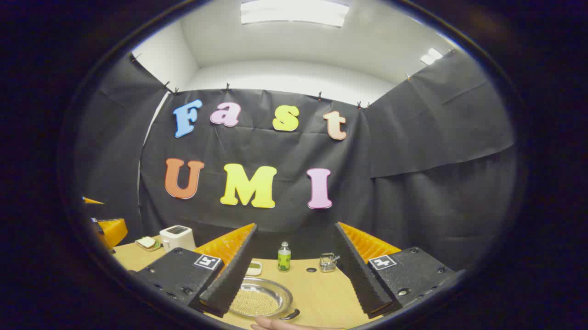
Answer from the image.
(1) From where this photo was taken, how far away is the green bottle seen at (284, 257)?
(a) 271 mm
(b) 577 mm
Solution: (b) 577 mm
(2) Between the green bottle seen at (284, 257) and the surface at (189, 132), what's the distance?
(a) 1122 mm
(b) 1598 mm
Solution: (a) 1122 mm
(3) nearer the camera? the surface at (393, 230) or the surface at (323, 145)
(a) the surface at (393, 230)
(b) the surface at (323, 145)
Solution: (a) the surface at (393, 230)
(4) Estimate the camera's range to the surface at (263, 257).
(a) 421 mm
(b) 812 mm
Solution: (b) 812 mm
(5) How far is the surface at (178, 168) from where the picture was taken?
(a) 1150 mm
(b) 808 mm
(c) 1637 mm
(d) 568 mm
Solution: (b) 808 mm
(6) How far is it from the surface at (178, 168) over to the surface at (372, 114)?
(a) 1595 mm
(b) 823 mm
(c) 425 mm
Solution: (a) 1595 mm
